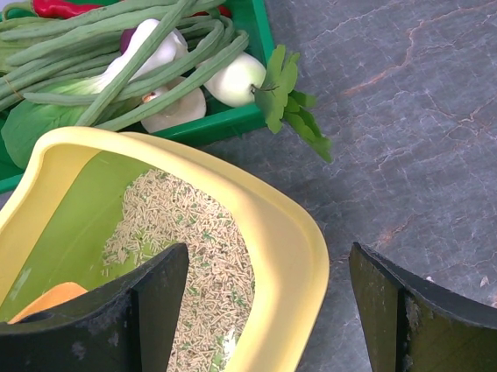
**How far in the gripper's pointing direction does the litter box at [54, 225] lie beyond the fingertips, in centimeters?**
12.6 cm

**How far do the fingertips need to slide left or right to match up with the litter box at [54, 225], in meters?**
0.213 m left

